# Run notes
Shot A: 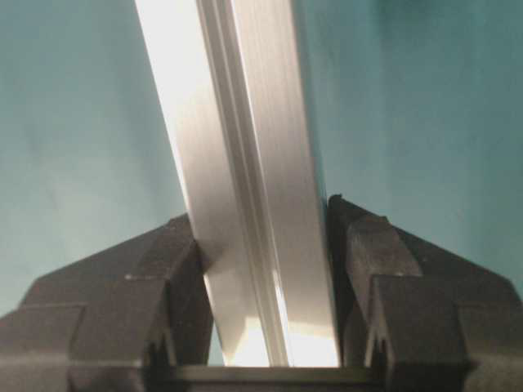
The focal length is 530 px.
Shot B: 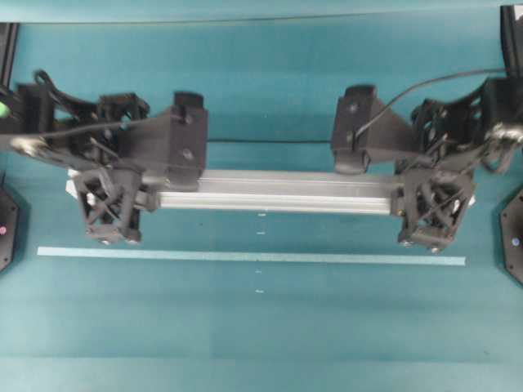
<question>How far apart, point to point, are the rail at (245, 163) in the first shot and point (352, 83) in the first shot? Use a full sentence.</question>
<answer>The actual distance between the rail at (245, 163) in the first shot and point (352, 83) in the first shot is close to 220 millimeters.</answer>
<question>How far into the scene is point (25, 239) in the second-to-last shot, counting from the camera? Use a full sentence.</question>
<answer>Looking through the camera, point (25, 239) in the second-to-last shot is about 386 millimeters away.</answer>
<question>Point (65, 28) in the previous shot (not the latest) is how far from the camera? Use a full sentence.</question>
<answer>In camera coordinates, point (65, 28) in the previous shot (not the latest) has a depth of 323 millimeters.</answer>
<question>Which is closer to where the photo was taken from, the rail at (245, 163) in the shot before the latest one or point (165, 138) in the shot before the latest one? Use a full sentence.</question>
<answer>Looking at the rail at (245, 163) in the shot before the latest one and point (165, 138) in the shot before the latest one, the camera sits closer to the rail at (245, 163) in the shot before the latest one.</answer>
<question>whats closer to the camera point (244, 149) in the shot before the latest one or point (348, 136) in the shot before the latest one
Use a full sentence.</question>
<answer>Comparing point (244, 149) in the shot before the latest one and point (348, 136) in the shot before the latest one, the smaller distance from the camera belongs to point (244, 149) in the shot before the latest one.</answer>
